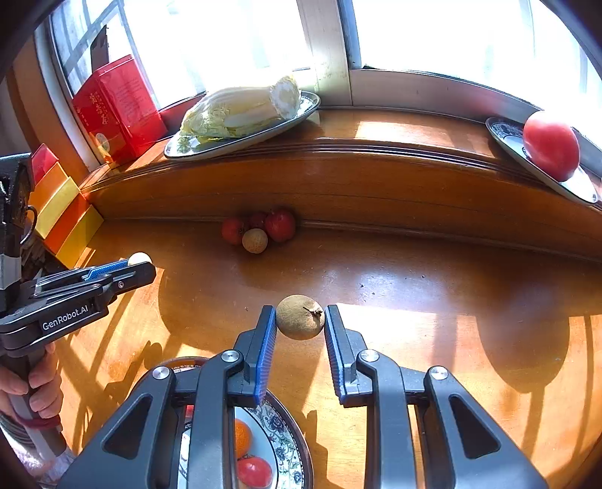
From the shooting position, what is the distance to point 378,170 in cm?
17.8

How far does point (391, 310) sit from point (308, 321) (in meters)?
0.099

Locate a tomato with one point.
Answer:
(551, 145)

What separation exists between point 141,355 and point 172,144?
235mm

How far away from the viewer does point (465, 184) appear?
15.7 cm

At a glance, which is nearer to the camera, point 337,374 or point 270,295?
point 337,374

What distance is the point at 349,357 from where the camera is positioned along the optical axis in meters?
0.080

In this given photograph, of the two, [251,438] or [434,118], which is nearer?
[251,438]

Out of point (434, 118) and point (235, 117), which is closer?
point (235, 117)

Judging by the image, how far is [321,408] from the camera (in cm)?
14.1

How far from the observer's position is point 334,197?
214mm

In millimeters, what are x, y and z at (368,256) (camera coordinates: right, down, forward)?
(64, 4, 215)

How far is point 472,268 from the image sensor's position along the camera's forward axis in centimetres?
18.3

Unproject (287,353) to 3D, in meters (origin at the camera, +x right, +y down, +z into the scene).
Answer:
(-0.011, 0.080, 0.173)

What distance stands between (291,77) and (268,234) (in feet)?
0.527

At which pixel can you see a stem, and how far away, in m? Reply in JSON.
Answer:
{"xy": [316, 312], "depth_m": 0.114}

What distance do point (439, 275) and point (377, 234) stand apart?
0.076 metres

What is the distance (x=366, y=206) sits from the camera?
0.212 meters

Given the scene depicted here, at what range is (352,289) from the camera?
19.8 centimetres

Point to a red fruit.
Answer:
(255, 472)

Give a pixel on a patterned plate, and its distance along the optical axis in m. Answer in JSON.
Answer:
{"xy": [290, 444], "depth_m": 0.117}
